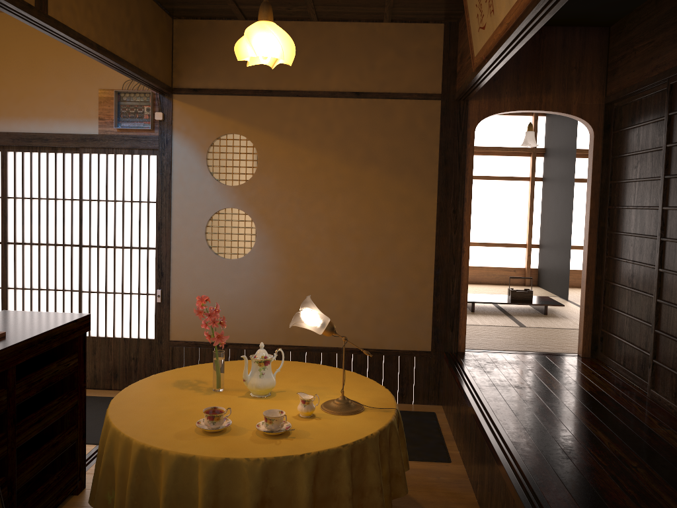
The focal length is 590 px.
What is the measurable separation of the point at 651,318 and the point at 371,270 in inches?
78.9

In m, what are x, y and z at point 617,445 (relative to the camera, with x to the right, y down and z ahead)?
(1.41, 1.05, 2.95)

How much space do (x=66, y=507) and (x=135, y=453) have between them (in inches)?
47.6

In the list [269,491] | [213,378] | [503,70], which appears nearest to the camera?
[269,491]

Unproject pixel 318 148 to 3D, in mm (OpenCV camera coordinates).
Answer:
(-161, -706, 4678)

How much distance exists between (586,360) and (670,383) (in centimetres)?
110

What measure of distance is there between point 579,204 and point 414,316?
963 cm

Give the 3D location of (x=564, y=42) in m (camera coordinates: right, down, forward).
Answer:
(1.75, -1.50, 4.54)

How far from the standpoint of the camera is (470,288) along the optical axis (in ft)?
27.4

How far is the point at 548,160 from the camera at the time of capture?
851 cm

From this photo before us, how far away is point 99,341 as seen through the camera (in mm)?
4871

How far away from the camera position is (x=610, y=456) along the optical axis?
282 cm

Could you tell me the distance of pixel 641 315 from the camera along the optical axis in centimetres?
398

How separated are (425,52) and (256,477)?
354 cm

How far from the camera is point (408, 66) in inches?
181

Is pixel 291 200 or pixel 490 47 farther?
pixel 291 200

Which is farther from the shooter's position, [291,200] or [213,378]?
[291,200]

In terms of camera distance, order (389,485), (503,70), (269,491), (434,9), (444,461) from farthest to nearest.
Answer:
(503,70) → (434,9) → (444,461) → (389,485) → (269,491)

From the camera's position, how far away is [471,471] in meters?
3.43

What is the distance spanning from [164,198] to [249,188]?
70 centimetres

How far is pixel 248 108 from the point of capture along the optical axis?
468 cm

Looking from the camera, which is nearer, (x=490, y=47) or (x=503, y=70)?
(x=490, y=47)

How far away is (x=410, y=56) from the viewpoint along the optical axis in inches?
181
